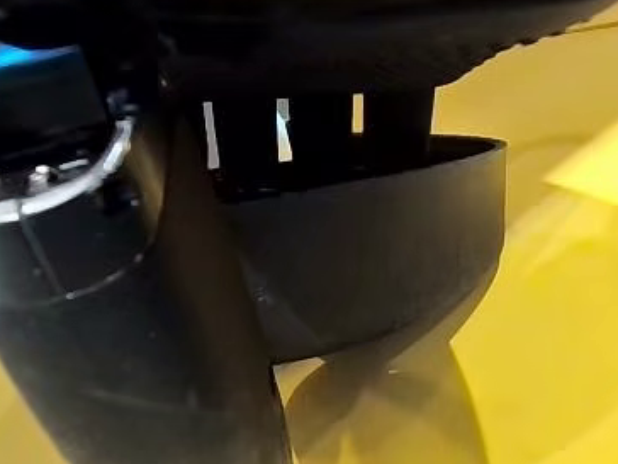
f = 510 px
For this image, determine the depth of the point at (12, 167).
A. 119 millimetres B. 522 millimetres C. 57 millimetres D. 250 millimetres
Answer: C.
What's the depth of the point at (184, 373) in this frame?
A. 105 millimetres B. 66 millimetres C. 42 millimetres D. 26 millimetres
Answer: B.
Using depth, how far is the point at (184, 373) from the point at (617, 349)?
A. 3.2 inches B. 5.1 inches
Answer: A.
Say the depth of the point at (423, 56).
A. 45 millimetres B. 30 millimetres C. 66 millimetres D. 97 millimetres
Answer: C.
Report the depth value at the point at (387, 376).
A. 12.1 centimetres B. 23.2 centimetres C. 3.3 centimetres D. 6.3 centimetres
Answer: A.
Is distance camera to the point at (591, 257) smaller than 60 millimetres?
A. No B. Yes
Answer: A.
